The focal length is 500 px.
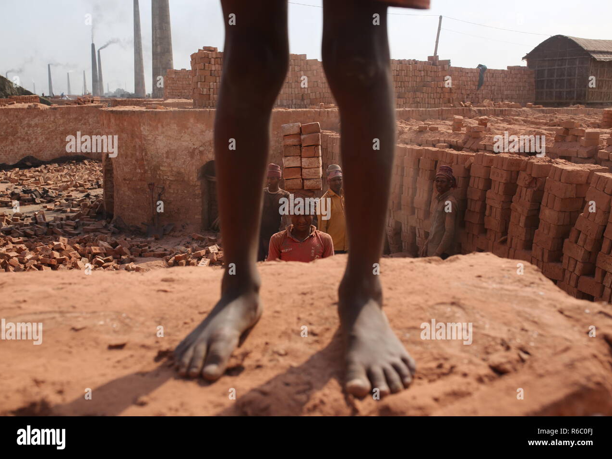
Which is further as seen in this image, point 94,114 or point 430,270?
point 94,114

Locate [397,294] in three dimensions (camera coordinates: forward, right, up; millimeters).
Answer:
(1976, 363, -259)

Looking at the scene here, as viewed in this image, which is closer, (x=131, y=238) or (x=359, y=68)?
(x=359, y=68)

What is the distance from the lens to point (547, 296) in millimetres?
1910

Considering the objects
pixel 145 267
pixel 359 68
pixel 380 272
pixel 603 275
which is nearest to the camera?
pixel 359 68

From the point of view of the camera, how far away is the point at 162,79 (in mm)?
29932

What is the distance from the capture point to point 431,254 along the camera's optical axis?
20.9 ft

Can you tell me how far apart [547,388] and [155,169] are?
11201mm

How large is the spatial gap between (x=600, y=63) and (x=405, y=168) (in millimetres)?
18210

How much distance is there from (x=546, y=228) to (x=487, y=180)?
1.21 metres

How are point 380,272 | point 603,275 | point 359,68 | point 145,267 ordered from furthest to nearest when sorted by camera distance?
point 145,267 → point 603,275 → point 380,272 → point 359,68

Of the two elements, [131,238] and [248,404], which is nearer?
[248,404]

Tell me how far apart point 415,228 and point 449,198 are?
1436 millimetres

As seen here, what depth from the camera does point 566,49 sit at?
22.0 metres

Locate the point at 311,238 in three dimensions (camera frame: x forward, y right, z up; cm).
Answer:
(468, 5, -9)

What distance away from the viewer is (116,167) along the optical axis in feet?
39.4

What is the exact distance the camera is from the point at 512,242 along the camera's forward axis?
5799 mm

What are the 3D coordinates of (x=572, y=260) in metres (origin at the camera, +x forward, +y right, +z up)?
(4.82, 2.59, -0.30)

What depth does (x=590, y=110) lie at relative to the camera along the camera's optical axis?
18448mm

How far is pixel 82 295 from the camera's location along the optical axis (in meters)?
2.03

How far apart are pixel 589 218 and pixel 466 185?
6.89ft

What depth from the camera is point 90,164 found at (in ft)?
65.7

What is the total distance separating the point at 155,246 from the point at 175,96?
1797 cm
